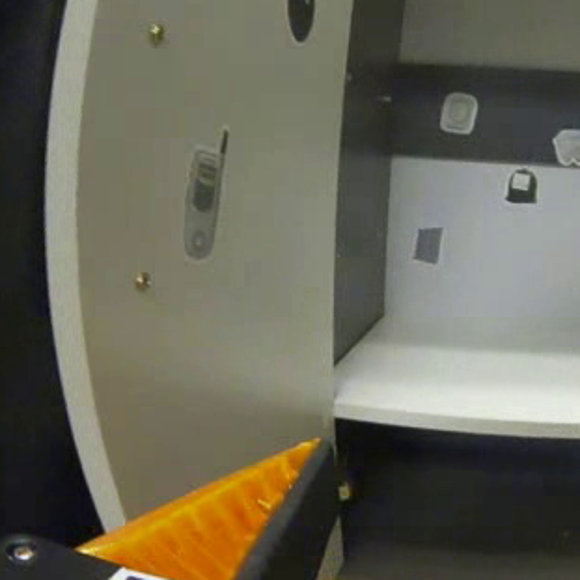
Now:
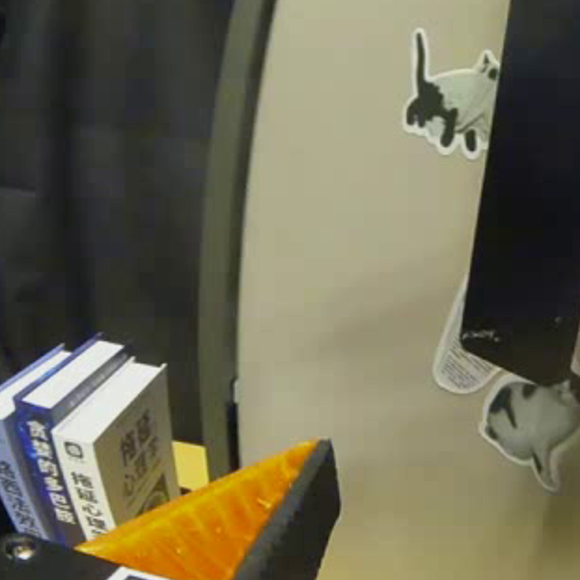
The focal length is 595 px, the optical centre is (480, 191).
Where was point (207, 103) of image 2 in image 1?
hidden
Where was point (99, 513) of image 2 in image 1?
hidden
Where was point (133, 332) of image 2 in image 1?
hidden
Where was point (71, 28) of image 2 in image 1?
hidden
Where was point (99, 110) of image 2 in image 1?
hidden
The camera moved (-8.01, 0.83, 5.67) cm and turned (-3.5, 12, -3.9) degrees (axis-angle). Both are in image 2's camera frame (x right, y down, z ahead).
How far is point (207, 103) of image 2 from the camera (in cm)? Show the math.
Same point in image 1: hidden, so can't triangulate
Estimated depth ~ 64.8 cm
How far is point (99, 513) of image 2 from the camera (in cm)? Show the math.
Same point in image 1: hidden, so can't triangulate
Estimated depth ~ 32.6 cm
